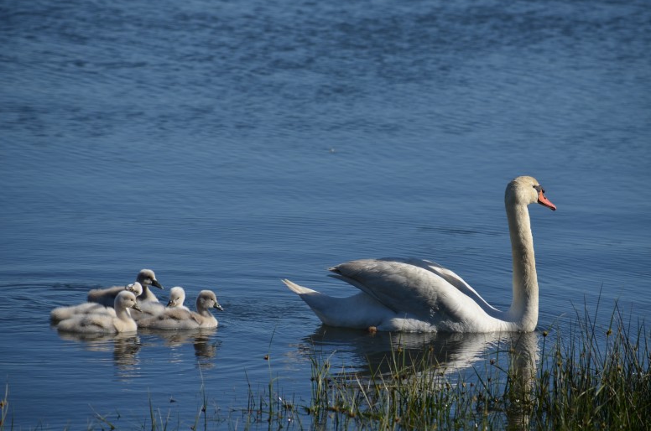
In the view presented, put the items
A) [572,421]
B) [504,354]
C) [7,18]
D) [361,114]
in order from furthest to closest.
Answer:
[7,18]
[361,114]
[504,354]
[572,421]

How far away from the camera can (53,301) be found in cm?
2011

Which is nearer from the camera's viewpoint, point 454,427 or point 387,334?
point 454,427

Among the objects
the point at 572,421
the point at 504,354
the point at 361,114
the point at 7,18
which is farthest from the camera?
the point at 7,18

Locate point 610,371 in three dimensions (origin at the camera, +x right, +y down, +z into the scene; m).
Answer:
(1.75, 0.96, 14.66)

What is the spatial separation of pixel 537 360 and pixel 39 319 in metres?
4.04

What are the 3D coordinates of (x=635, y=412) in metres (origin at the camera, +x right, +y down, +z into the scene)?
(1.83, 1.16, 14.09)

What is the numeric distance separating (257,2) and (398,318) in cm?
2856

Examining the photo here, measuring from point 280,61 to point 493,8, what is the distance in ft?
32.9

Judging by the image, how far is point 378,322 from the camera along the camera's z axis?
64.7ft

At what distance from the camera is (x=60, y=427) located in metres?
14.1

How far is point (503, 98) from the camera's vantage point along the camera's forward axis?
122 ft

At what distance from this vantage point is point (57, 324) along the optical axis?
1878cm

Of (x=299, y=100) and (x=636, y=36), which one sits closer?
(x=299, y=100)

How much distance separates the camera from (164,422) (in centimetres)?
1419

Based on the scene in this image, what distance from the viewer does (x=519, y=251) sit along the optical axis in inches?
800

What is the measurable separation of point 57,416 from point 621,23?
3475cm

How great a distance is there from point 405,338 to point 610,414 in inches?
203

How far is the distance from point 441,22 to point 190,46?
650 centimetres

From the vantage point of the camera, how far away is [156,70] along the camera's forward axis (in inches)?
1500

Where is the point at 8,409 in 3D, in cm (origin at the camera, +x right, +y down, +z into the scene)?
(-195, 120, 1469)

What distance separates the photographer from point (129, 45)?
41.2 metres
